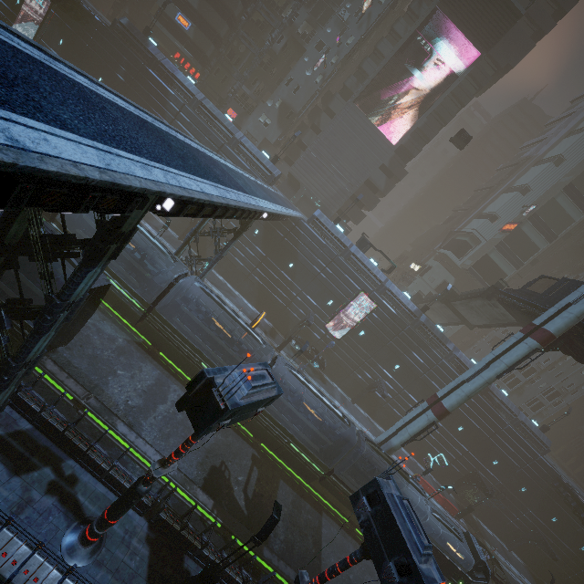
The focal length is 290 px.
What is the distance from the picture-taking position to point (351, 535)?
22.0 metres

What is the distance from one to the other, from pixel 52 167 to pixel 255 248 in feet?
105

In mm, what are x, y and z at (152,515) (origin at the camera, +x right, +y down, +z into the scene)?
(-5883, 9431, 12344)

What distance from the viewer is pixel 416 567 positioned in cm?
763

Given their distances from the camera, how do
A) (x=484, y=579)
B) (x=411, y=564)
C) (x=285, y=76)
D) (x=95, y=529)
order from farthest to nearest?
(x=285, y=76) → (x=484, y=579) → (x=95, y=529) → (x=411, y=564)

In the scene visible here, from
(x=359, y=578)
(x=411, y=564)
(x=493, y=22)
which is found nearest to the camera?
(x=411, y=564)

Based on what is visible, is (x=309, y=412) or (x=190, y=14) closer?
(x=309, y=412)

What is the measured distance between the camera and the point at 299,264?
35.1 m

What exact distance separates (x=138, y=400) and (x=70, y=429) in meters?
5.07

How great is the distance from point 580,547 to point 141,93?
79.3 m

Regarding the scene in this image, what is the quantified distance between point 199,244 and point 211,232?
1557 centimetres

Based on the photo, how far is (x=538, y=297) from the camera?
25219mm

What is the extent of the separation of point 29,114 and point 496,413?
46.6 meters

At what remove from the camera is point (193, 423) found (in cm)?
727

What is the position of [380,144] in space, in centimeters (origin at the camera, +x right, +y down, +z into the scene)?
(1232, -2061, 4084)

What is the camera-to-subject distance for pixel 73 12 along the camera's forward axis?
97.6ft

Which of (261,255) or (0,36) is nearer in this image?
(0,36)

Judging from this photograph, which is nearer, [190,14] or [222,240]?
[222,240]

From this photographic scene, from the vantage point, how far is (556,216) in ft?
149

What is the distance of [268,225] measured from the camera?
3428 cm

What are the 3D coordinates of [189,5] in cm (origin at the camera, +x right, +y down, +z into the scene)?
(-1367, -3809, 3888)

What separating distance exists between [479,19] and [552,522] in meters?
64.8

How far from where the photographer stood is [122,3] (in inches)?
1665
